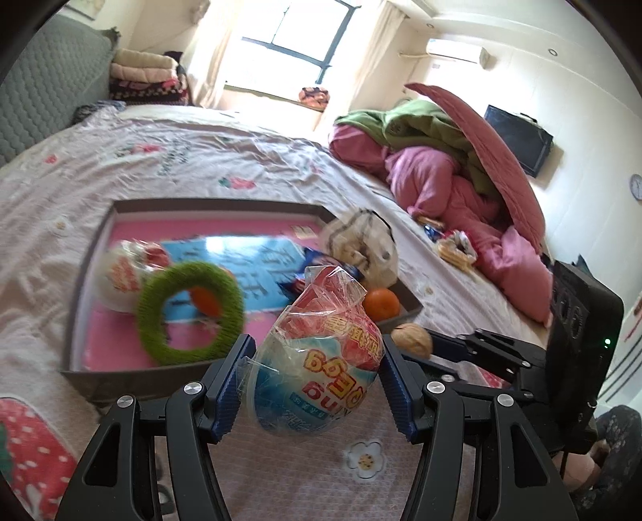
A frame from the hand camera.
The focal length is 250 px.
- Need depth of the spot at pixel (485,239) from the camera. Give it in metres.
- roughly 0.532 m
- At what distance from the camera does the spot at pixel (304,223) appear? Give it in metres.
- roughly 0.365 m
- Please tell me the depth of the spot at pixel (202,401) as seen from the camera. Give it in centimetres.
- roughly 7.1 cm
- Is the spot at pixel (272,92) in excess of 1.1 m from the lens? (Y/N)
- Y
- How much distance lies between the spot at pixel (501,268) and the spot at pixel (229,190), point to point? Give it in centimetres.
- roughly 60.2 cm
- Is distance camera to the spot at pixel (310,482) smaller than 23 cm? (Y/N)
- Y
